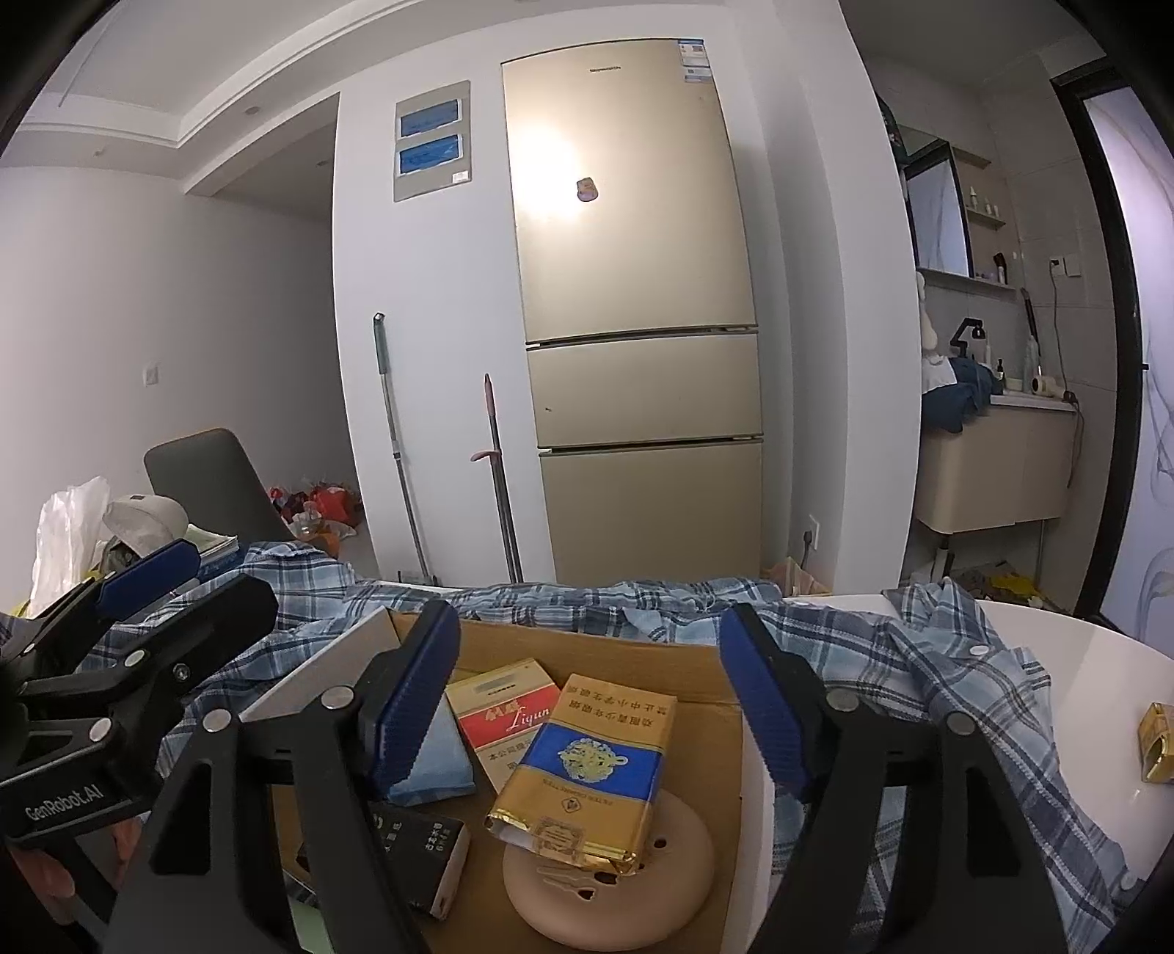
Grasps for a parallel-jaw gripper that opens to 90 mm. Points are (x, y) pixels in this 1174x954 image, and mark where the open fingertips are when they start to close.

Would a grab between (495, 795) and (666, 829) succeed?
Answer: Yes

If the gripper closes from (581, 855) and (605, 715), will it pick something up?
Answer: No

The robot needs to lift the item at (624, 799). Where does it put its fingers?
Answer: [[513, 753], [685, 798]]

